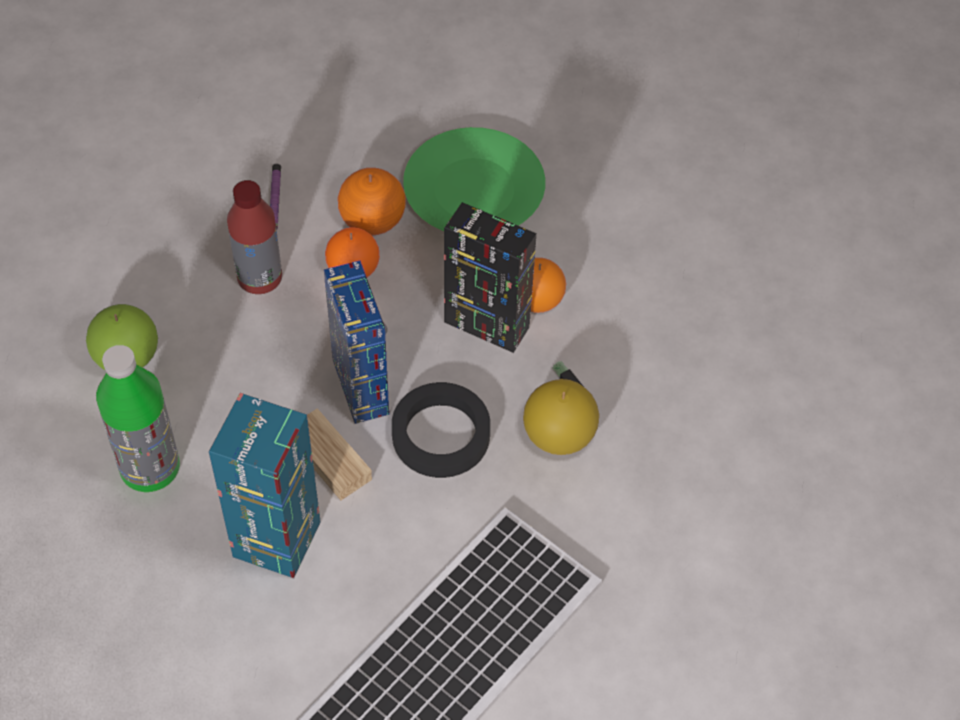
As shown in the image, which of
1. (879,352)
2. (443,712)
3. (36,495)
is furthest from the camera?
(879,352)

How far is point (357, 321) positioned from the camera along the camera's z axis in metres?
1.680

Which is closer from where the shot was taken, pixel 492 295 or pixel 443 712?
pixel 443 712

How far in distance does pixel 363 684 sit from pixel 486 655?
0.125 meters

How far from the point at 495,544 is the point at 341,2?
82.4cm

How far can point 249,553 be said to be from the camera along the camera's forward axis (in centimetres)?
169.4

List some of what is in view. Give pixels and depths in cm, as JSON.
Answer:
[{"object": "block", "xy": [335, 458], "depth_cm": 176.2}, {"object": "box", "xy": [357, 341], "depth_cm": 168.3}]

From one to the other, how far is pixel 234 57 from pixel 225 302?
384 mm

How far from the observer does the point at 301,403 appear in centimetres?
182.5

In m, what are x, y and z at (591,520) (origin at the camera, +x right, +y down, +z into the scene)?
(0.118, 0.169, 1.751)

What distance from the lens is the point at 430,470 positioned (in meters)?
1.765

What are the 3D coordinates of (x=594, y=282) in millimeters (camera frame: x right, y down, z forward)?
(133, -90, 1924)

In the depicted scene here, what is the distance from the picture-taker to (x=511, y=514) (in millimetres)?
1737

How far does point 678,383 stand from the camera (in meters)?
1.849

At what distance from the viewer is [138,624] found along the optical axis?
167.5 centimetres

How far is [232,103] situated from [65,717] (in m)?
0.811

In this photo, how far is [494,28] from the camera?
7.050 feet

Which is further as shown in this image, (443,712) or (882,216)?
(882,216)
